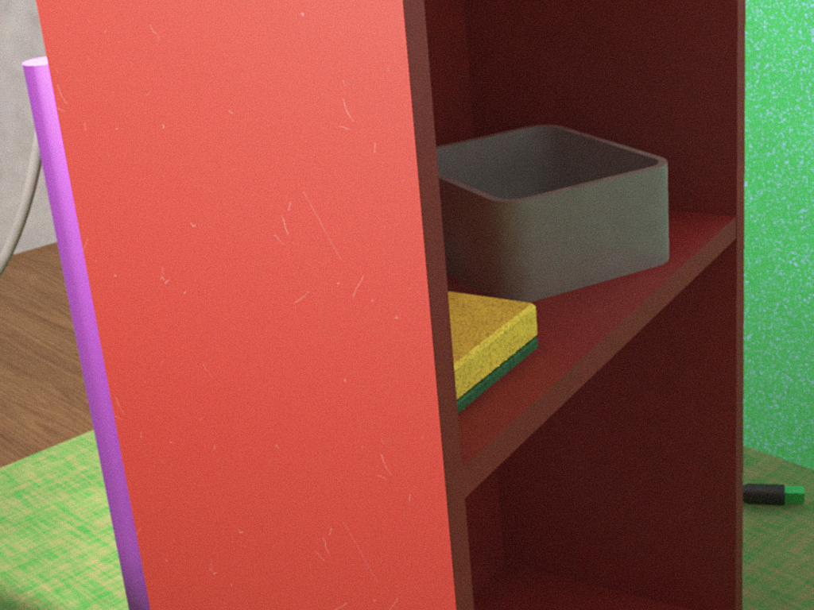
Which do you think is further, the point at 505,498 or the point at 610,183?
the point at 505,498

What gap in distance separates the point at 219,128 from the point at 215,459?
16.1cm

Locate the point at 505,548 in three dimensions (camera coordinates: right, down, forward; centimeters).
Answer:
(7.6, 18.8, 102.1)

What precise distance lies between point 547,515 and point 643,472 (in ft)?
0.31

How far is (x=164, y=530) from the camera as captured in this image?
2.124ft

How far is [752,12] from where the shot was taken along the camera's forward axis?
1.27m

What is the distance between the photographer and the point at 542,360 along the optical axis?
646 millimetres

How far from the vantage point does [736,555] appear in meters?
0.91

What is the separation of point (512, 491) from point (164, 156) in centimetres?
51.7

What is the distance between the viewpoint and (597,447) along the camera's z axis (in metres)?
0.94

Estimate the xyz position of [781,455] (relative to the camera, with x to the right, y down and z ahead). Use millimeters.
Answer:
(401, 161, 1412)

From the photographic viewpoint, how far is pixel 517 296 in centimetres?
71.8

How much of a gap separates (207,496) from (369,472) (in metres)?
0.10

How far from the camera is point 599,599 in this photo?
0.97m

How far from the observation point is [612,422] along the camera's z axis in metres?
0.93

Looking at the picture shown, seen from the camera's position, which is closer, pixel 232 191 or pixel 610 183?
pixel 232 191

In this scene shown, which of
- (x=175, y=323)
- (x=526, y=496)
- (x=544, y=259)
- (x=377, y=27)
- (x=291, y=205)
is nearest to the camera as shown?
(x=377, y=27)
